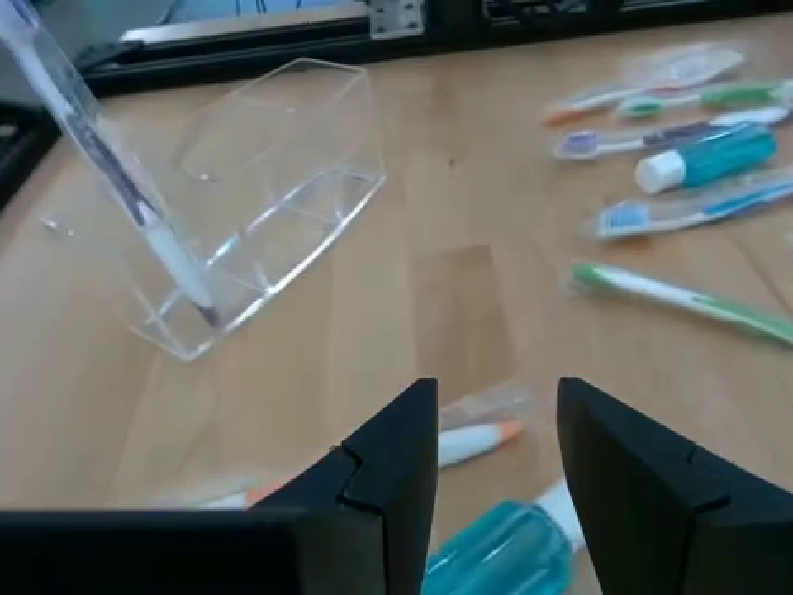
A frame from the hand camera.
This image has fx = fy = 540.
What's the z-distance of the cup located at column 245, row 199 from the camera, in inches? Number only.
Answer: 14.7
sideways + vertical offset from gripper axis to the orange-tipped toothbrush located at column 466, row 442
(Unit: inches) Number only. Positive means right and up.
Answer: -0.1, -3.1
what depth is the orange-tipped toothbrush located at column 466, row 442 at
(Unit: inches) Number only.
Answer: 9.0
tcp to the blue toothpaste tube located at column 499, row 546 along the approach axis, how far
(Unit: inches) Number only.
Answer: 1.9
Can you see if the cup located at column 245, row 199 is left of the fingertips? Yes or no?
Answer: yes
